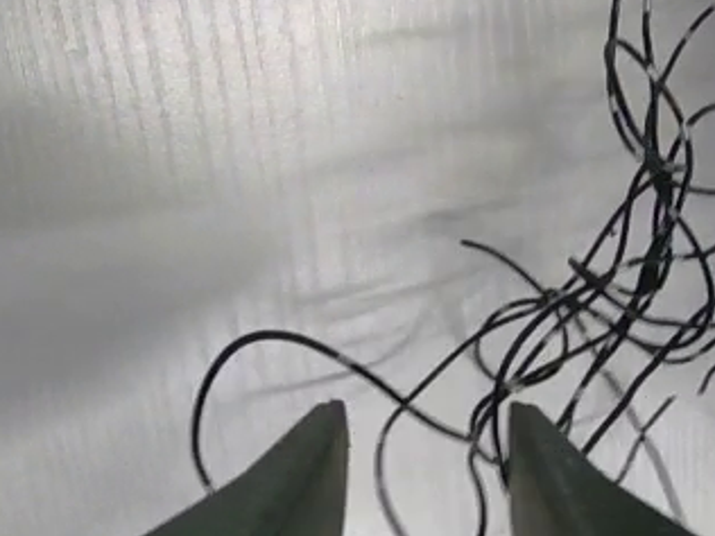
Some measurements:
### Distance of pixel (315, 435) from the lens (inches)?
Looks like 5 inches.

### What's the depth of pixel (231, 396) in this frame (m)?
Its depth is about 0.19 metres.

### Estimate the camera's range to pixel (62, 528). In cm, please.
Approximately 18 centimetres.

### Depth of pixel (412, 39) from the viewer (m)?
The depth is 0.19 metres.

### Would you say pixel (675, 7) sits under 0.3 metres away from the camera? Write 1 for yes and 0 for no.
1

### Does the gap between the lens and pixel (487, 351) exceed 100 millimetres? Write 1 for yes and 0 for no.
1

